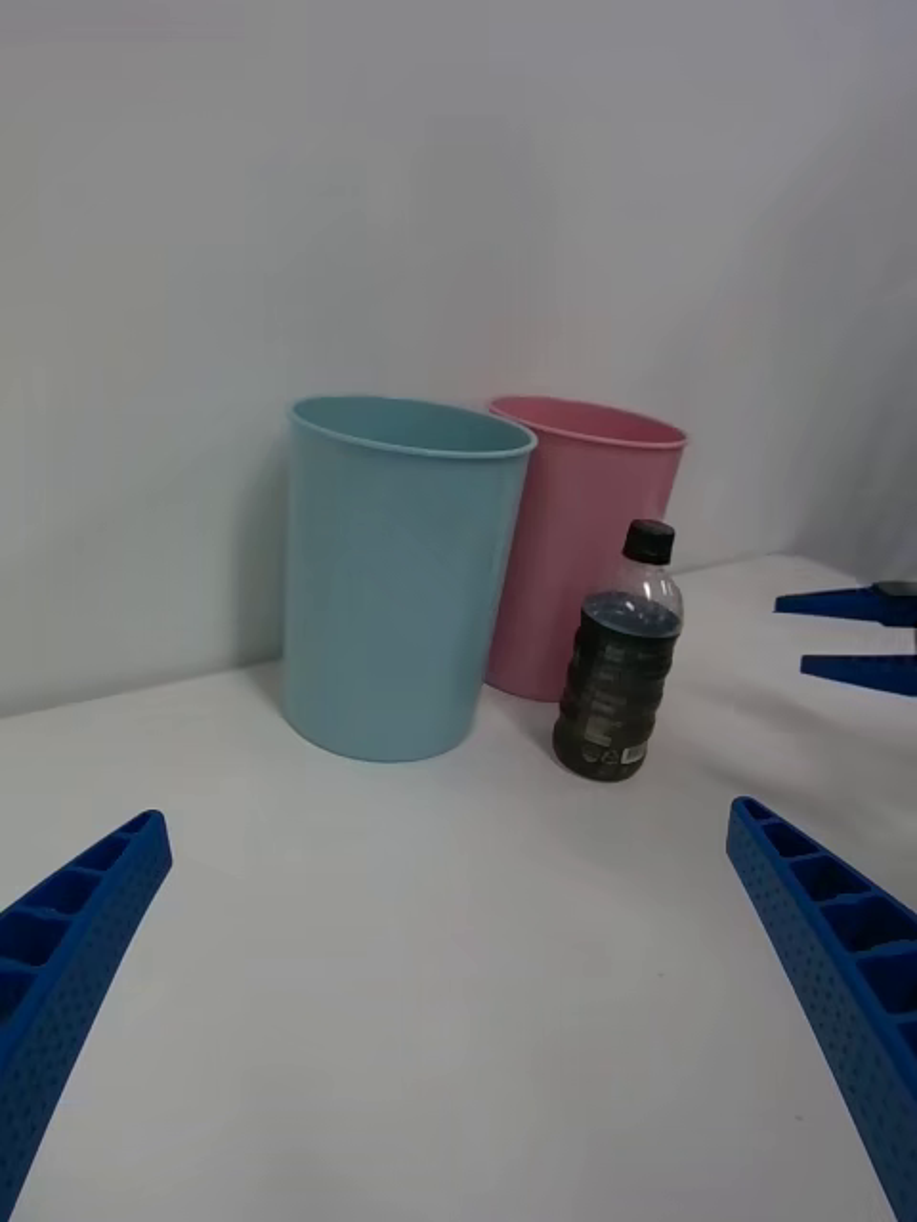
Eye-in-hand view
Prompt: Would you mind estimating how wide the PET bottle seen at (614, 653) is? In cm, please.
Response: The span of the PET bottle seen at (614, 653) from edge to edge is 6.4 cm.

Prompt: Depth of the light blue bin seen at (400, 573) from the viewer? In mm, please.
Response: The light blue bin seen at (400, 573) appears at a camera distance of 442 mm.

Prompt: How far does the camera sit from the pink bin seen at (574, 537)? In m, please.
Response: The camera is separated from the pink bin seen at (574, 537) by 0.549 m.

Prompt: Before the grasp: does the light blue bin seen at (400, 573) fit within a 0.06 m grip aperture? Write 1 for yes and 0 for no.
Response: 0

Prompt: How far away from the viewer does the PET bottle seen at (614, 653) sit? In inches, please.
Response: The range from the camera to the PET bottle seen at (614, 653) is 18.8 in.

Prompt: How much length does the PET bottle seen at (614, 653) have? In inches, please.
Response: The longest visible dimension of the PET bottle seen at (614, 653) is 7.1 in.

